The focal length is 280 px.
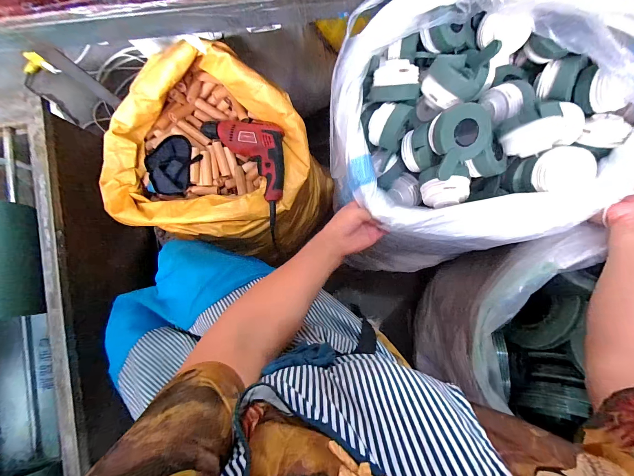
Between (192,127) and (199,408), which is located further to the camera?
(192,127)

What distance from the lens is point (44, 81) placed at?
45.52 inches

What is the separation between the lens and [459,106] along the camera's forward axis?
1.211 feet

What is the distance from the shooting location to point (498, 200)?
0.395 m

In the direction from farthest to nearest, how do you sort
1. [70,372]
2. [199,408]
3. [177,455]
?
1. [70,372]
2. [199,408]
3. [177,455]

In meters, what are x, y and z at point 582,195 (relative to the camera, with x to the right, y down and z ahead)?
(0.364, -0.059, 0.375)

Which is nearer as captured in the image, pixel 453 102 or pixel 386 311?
pixel 453 102

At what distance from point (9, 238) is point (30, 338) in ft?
0.791

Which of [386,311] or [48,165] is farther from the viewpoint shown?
[386,311]

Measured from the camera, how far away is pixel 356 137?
17.19 inches

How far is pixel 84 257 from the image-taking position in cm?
62.7

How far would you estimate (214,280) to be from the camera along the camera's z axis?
481mm

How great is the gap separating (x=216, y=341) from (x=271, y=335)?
0.201 feet

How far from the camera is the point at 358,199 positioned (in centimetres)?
45.2

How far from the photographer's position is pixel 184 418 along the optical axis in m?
0.198

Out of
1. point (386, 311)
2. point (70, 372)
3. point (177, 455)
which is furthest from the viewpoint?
point (386, 311)

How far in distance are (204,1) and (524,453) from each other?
2.078 feet

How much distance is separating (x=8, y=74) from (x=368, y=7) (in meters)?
1.479

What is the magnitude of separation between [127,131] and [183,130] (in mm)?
114

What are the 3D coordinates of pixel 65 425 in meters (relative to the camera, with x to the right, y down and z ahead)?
(-0.514, 0.383, 0.569)

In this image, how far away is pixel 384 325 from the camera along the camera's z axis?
3.515ft

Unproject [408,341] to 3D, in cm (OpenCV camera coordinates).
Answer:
(35.3, 39.5, 105.2)

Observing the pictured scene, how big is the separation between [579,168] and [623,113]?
158 mm
